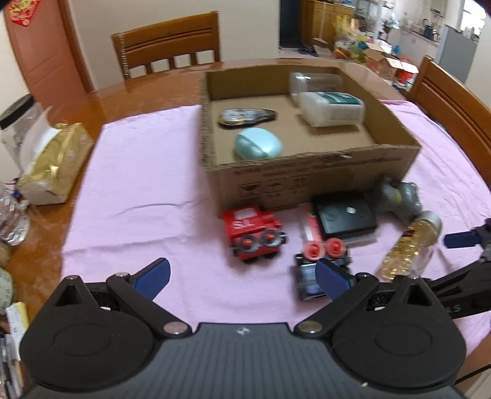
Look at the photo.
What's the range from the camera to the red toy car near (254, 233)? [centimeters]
Roughly 20.6 centimeters
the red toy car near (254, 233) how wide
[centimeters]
Roughly 5.0 centimeters
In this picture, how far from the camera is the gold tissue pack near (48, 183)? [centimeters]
Roughly 23.1 centimeters
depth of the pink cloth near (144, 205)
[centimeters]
Roughly 25.6 centimeters
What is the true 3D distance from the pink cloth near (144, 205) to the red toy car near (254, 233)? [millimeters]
Roughly 141 millimeters
